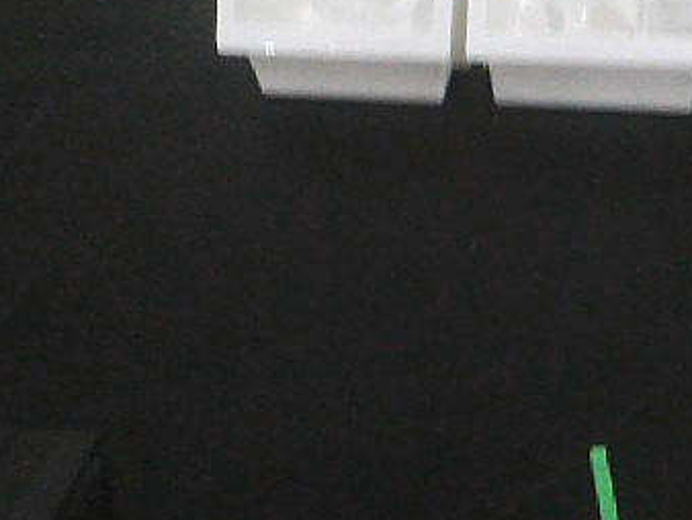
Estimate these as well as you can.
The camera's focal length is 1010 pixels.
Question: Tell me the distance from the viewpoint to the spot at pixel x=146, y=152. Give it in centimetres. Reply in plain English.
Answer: 67.3 cm from the camera.

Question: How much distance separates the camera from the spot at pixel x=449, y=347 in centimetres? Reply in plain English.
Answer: That's 52.1 cm.

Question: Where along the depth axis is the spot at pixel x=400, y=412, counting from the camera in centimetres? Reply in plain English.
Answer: Depth: 49.8 cm.

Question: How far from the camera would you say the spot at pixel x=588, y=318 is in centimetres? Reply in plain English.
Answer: Maybe 52.1 cm.

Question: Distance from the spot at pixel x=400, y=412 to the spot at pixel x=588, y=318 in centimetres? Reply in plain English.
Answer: 11.2 cm

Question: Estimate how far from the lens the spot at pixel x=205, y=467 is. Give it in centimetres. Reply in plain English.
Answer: Somewhere near 49.3 cm.

